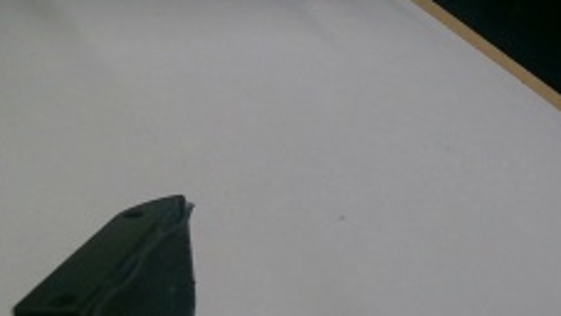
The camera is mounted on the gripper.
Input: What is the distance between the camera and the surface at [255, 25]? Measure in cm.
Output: 37.5
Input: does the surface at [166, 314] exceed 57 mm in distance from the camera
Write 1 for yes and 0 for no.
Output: 1
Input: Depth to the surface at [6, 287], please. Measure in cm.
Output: 17.8
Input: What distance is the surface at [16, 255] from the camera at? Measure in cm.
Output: 18.7
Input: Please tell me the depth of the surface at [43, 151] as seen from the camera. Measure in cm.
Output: 22.8
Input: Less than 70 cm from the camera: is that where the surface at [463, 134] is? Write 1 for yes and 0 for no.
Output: 1
